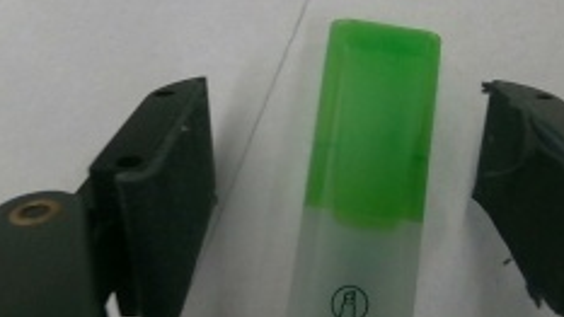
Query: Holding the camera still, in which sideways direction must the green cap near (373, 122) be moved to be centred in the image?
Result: left
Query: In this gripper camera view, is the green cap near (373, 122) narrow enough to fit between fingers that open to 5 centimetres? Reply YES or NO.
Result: YES
